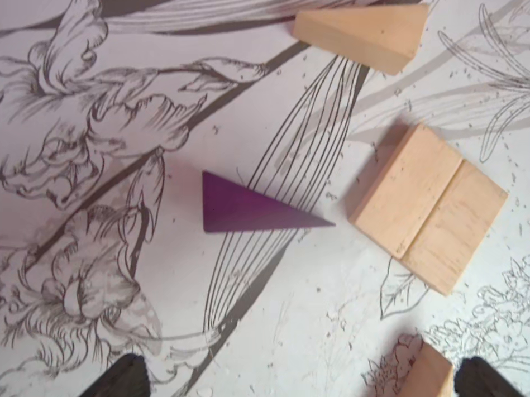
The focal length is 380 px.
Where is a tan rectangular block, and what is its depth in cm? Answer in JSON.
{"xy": [455, 228], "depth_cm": 19.0}
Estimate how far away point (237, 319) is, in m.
0.189
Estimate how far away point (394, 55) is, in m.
0.184
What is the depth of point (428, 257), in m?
0.187
